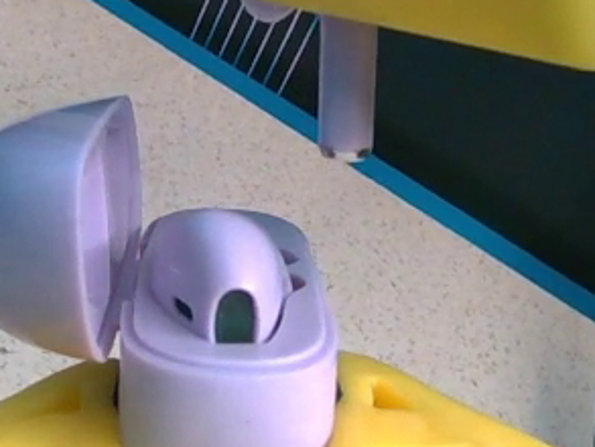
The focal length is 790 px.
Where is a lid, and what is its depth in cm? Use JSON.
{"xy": [43, 202], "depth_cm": 6.6}
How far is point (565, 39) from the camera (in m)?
0.065
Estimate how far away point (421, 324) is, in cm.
53.6
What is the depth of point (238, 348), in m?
0.065
